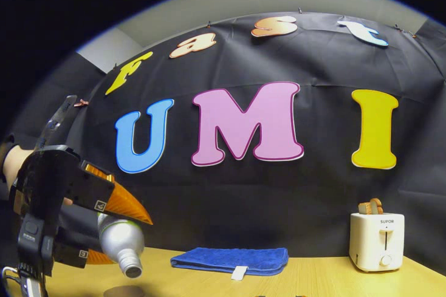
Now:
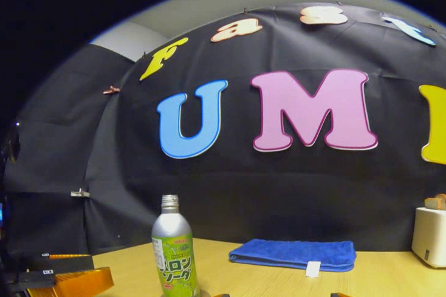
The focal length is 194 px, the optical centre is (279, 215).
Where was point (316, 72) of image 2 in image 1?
[251, 87]
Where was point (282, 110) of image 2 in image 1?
[216, 127]
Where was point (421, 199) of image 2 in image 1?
[355, 204]
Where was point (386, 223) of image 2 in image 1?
[319, 228]
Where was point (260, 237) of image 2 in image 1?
[203, 246]
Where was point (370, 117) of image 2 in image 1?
[297, 128]
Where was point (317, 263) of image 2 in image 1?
[244, 268]
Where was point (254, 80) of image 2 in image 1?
[195, 98]
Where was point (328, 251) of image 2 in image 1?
[259, 256]
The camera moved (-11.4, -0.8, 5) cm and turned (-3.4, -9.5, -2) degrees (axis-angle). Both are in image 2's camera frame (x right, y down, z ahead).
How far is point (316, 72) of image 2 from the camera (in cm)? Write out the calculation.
Match in image 1: (251, 87)
Lens distortion: too large to triangulate
Estimated depth ≈ 46.9 cm
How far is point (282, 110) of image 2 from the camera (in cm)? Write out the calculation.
Match in image 1: (216, 127)
Lens distortion: too large to triangulate
Estimated depth ≈ 54.8 cm
